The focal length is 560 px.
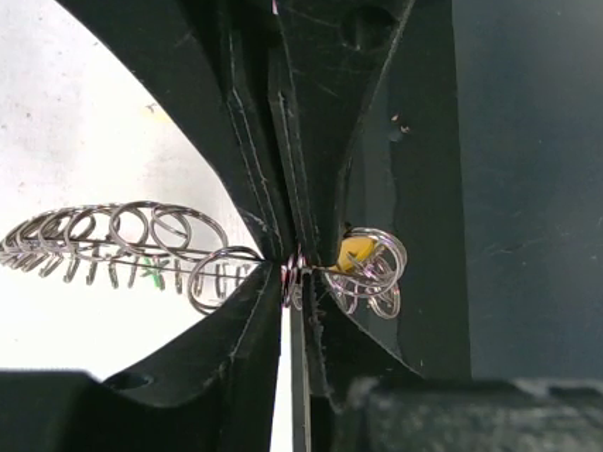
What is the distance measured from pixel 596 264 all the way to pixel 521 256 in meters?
0.090

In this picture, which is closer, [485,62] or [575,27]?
[485,62]

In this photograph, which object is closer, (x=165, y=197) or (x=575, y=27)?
(x=165, y=197)

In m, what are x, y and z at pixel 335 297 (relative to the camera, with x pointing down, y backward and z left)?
(0.015, -0.116, -0.007)

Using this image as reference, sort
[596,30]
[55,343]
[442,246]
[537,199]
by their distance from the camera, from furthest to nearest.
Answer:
[596,30] → [537,199] → [442,246] → [55,343]

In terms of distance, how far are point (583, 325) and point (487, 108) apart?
0.228 m

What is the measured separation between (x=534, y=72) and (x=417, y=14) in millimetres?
134

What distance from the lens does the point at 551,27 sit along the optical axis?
54.3 centimetres

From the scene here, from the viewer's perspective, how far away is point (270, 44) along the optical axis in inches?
3.86

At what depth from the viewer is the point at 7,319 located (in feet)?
1.240

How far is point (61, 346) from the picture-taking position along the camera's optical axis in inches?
15.25

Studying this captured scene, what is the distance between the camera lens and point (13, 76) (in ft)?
1.280

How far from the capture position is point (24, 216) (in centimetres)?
38.6

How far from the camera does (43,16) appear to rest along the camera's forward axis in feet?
1.309

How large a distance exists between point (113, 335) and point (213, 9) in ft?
1.144

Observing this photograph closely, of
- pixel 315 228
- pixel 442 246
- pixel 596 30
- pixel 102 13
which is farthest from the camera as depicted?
pixel 596 30

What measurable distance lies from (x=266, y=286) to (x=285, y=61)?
52mm

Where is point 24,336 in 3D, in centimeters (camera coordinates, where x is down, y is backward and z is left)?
(7.6, -38.1, 18.9)

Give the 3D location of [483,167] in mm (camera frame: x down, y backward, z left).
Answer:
(-54, -506, -167)

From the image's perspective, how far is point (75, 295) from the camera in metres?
0.393

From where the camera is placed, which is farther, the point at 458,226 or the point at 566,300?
the point at 566,300

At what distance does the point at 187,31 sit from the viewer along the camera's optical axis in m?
0.085

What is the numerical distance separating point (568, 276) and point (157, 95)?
0.515 metres
